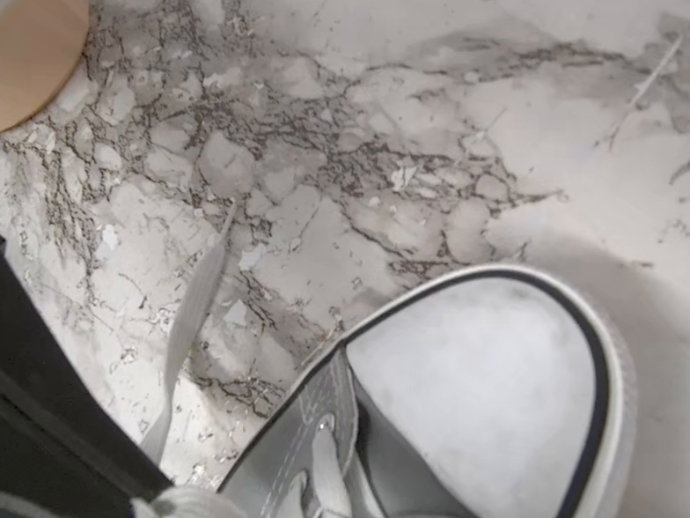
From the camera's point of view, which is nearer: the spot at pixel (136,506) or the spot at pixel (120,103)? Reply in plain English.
The spot at pixel (136,506) and the spot at pixel (120,103) differ in depth, and the closer of them is the spot at pixel (136,506).
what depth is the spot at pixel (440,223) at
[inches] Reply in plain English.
The estimated depth of the spot at pixel (440,223) from the camera is 8.5 inches.
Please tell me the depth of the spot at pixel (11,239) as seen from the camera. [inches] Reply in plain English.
Measured from the camera, the spot at pixel (11,239) is 12.0 inches away.
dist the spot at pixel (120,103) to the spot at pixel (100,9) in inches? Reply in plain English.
The spot at pixel (120,103) and the spot at pixel (100,9) are 3.3 inches apart.
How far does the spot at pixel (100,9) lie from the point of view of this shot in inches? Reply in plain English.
The spot at pixel (100,9) lies at roughly 14.4 inches from the camera.
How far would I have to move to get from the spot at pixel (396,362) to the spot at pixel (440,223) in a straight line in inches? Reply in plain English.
The direct distance between the spot at pixel (396,362) and the spot at pixel (440,223) works out to 3.0 inches.
